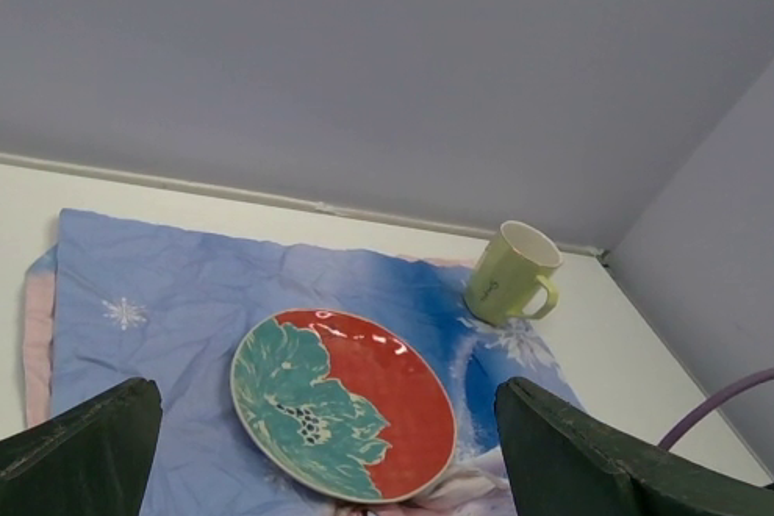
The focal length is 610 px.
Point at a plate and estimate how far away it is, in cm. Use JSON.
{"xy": [341, 402], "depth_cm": 56.3}
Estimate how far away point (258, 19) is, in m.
0.633
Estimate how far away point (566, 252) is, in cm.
101.2
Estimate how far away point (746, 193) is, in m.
0.869
